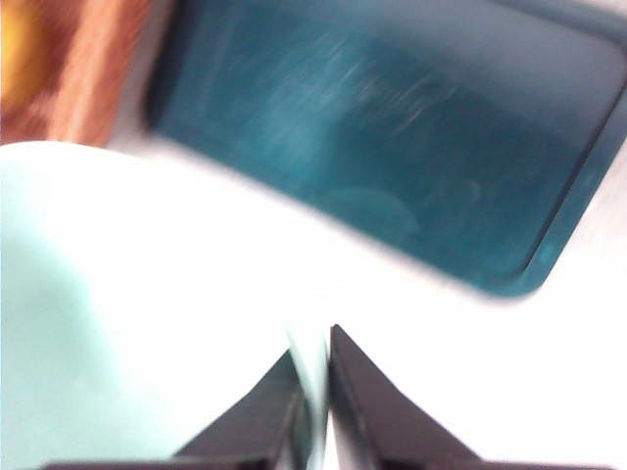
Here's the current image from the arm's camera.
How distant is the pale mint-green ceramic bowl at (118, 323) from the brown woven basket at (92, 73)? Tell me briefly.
0.156 meters
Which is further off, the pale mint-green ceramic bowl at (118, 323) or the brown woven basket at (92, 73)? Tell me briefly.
The brown woven basket.
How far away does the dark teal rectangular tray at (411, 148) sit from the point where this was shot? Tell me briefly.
Estimated at 0.255 meters.
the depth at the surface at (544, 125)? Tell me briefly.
0.237 meters or so.
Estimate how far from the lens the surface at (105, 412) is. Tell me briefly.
Close to 0.151 meters.
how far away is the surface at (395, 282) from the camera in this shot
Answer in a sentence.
That's 0.270 meters.
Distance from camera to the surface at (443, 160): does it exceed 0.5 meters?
Nope.
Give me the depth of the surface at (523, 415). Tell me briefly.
About 0.260 meters from the camera.
